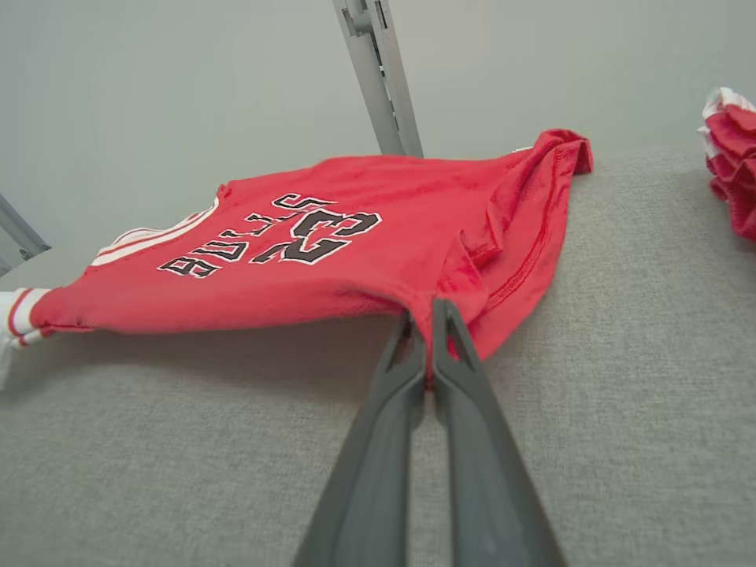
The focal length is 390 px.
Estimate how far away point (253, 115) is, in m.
0.69
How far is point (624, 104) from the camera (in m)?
0.55
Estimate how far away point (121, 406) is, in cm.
22.0
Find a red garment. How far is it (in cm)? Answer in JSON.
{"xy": [350, 237], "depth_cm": 26.2}
